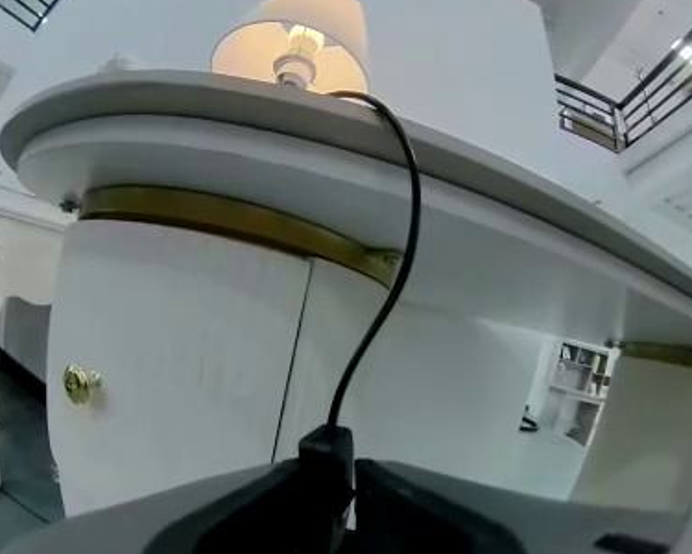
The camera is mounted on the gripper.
The range from the camera to the white cabinet at pixel column 187, row 372 is 15.2 cm.
The estimated depth of the black inline switch at pixel column 322, row 458 from the camera is 8.9 cm.
The small brass knob at pixel column 82, row 388 sits 12.4 cm from the camera.
The distance between the lens and the surface at column 495, row 414 is 59.2 cm.
